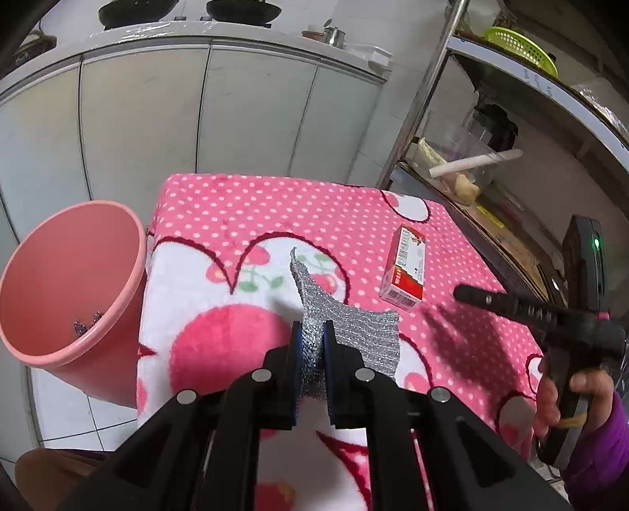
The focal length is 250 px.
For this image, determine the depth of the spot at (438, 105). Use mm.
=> 738 mm
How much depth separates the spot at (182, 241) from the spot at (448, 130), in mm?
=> 245 mm
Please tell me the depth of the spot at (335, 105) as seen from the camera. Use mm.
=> 869 mm
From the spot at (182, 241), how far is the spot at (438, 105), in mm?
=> 991 mm
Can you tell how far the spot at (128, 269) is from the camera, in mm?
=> 267 mm
